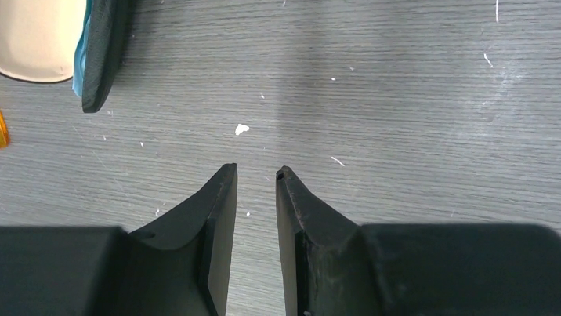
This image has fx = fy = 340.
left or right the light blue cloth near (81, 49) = Left
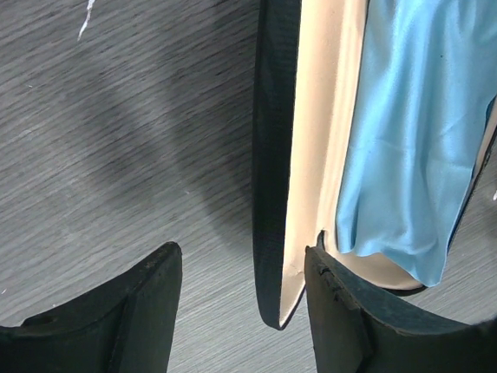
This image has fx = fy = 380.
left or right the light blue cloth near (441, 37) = Right
